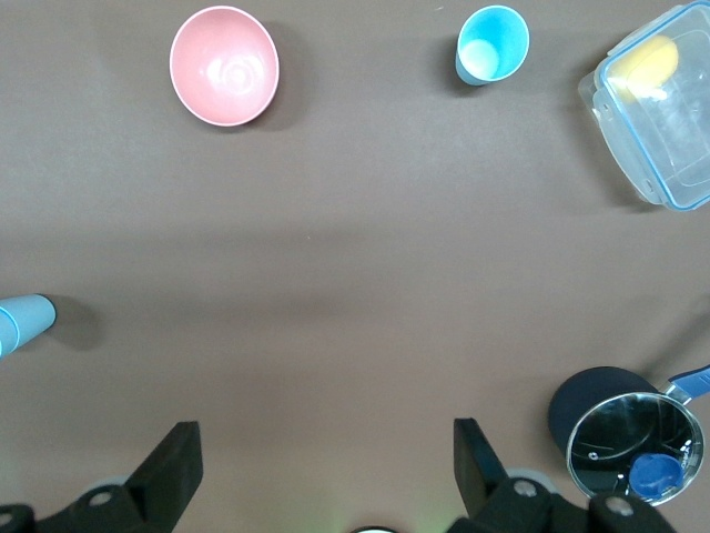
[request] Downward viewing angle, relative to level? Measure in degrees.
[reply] About 77 degrees.
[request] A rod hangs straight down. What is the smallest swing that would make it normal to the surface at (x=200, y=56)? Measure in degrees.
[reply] About 45 degrees.
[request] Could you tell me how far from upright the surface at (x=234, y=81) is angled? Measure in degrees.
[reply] About 87 degrees.
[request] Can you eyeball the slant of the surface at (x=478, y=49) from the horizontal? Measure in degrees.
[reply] About 7 degrees.
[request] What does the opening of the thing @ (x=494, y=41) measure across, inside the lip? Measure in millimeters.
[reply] About 71 mm.
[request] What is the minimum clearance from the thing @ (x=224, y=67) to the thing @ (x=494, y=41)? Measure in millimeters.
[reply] About 212 mm.
